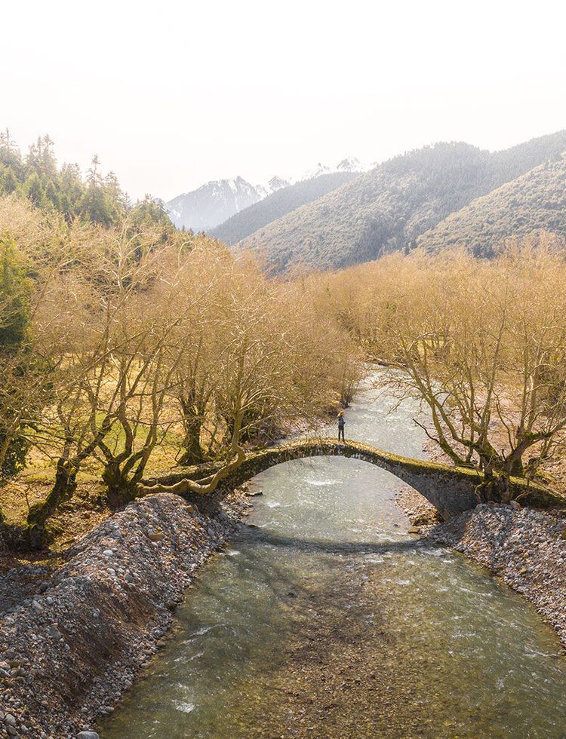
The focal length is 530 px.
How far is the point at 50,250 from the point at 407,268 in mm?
48512

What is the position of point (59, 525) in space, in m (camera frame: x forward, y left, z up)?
(19.16, 8.12, -5.68)

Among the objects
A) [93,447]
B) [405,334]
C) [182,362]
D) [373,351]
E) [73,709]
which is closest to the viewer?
[73,709]

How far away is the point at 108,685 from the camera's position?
1242cm

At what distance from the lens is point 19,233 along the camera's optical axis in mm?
19922

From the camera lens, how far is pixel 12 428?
1443 centimetres

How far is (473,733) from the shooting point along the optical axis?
11.5 m

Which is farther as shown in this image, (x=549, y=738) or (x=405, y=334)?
(x=405, y=334)

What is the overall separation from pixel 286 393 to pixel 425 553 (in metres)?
9.17

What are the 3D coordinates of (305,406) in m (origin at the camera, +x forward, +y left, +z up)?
(27.64, -1.17, -1.92)

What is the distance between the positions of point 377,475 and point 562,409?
10.9m

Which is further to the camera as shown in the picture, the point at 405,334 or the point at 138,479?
the point at 405,334

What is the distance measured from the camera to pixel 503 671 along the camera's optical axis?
13625 mm

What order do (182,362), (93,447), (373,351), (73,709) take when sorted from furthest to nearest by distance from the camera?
(373,351) → (182,362) → (93,447) → (73,709)

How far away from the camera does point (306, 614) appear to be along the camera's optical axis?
1611 centimetres

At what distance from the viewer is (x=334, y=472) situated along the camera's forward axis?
29.4 m

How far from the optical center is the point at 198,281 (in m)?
23.5

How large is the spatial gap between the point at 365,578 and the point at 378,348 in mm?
19997

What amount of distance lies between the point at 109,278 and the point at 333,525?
45.1 ft

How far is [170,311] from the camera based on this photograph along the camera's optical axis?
67.2 ft

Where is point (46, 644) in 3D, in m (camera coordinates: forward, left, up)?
(12.10, 5.45, -6.33)

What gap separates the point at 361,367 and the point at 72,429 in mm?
28486
